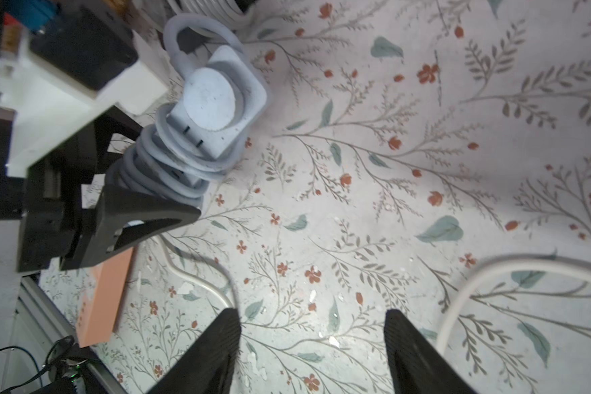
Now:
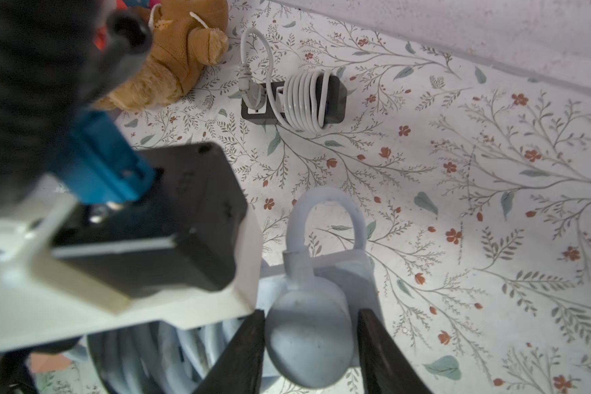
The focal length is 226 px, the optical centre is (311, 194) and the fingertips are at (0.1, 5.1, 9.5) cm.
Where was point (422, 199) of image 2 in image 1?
[380, 46]
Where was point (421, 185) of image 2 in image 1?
[376, 29]
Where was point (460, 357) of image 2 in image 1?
[459, 213]
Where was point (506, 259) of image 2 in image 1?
[503, 71]
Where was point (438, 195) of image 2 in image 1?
[399, 32]
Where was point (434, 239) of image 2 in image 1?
[404, 88]
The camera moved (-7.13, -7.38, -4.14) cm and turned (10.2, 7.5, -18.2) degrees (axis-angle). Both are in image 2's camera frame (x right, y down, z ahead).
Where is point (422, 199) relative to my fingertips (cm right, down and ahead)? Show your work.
In image 1: (380, 46)
Lens distortion: small, but non-square pixels can throw off triangulation
Estimated depth ≈ 28.2 cm
Right of the camera = (x - centre x) * depth / focal length = (422 - 311) * 28.2 / 226 = 13.9 cm
Down from the camera = (y - centre y) * depth / focal length = (199 - 194) * 28.2 / 226 = 0.6 cm
Offset = (right, down, depth) - fingertips = (13.9, 0.6, 28.2) - (0.1, 5.1, 9.5) = (13.8, -4.5, 18.7) cm
Would closing now pinch that exact spot? no
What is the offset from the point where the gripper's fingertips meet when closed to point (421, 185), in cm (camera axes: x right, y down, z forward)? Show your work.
In image 1: (376, 29)
Lens distortion: small, but non-square pixels can throw off triangulation
Estimated depth ≈ 28.7 cm
Right of the camera = (x - centre x) * depth / focal length = (421 - 311) * 28.7 / 226 = 14.0 cm
Down from the camera = (y - centre y) * depth / focal length = (185 - 194) * 28.7 / 226 = -1.1 cm
Offset = (right, down, depth) - fingertips = (14.0, -1.1, 28.7) - (0.1, 5.1, 9.5) = (13.9, -6.2, 19.2) cm
Would closing now pinch that exact spot? no
